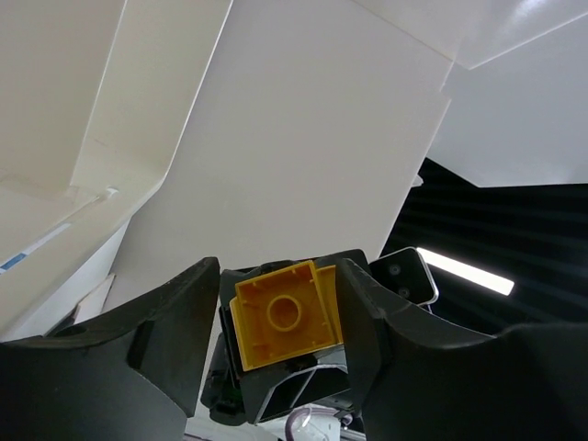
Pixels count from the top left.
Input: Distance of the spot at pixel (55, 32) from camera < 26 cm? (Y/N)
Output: Y.
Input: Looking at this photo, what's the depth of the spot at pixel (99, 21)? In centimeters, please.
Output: 14.3
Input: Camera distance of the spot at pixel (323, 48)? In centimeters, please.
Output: 74.6
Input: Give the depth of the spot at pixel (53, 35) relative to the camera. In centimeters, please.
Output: 14.3
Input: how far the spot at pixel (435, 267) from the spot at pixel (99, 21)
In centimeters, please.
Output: 294.1
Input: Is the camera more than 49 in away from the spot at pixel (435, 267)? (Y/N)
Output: Y.
